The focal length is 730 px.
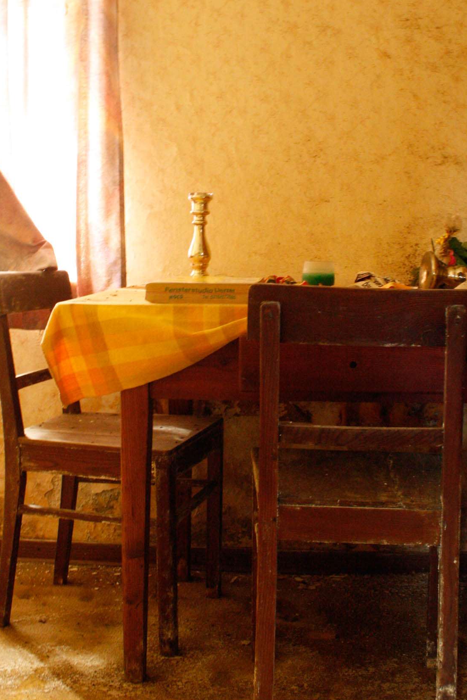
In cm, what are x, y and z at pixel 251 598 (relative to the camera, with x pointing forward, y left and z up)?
(219, -6, -72)

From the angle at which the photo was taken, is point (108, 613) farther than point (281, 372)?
Yes

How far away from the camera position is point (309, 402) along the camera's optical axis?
99.4 inches

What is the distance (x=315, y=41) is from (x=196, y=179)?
633mm

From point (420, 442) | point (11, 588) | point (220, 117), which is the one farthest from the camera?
point (220, 117)

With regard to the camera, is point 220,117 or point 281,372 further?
point 220,117

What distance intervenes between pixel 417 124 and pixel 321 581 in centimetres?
157

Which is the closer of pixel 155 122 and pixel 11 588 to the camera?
pixel 11 588

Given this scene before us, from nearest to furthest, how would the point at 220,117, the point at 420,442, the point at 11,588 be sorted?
the point at 420,442, the point at 11,588, the point at 220,117

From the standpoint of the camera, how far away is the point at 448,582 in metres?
1.45

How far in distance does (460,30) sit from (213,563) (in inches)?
76.3

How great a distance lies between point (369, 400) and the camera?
176 cm

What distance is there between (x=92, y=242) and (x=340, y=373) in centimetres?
113

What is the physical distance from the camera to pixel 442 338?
139 centimetres

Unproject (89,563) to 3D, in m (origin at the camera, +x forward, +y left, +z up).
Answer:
(2.59, 0.49, -0.73)

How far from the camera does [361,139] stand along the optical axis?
246 cm

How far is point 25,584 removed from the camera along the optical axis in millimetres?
2428

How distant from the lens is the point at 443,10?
239cm

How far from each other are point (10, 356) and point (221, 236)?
845 mm

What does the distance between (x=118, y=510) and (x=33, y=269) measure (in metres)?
0.88

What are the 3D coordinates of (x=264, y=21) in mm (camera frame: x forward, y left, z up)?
(2457, -106, 1145)

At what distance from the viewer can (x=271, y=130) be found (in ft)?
8.15

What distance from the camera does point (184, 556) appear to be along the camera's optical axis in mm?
2463
